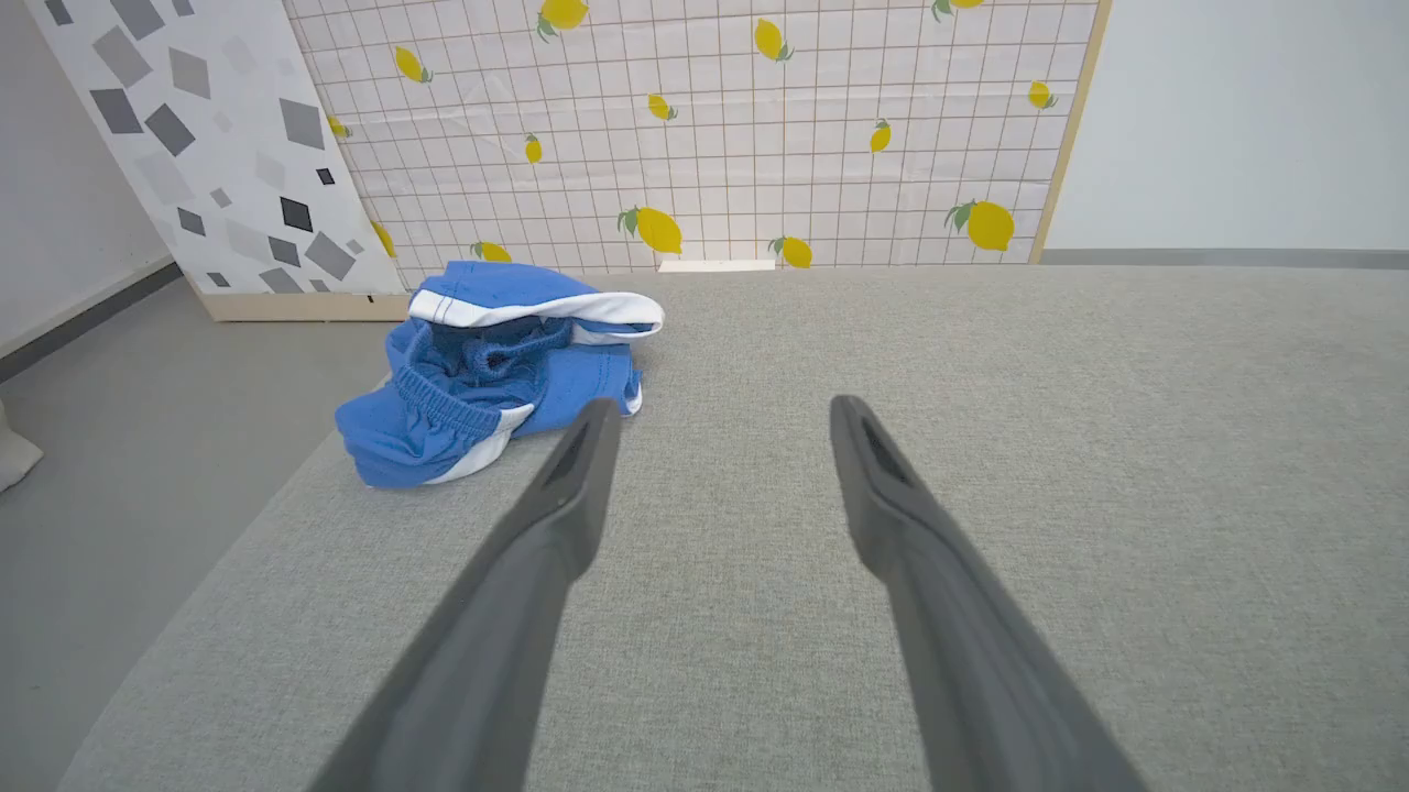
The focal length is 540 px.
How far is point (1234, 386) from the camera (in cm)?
30.8
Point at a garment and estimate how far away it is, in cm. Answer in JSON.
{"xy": [501, 370], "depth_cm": 34.0}
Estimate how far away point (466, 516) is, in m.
0.284
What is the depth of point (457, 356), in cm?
33.5
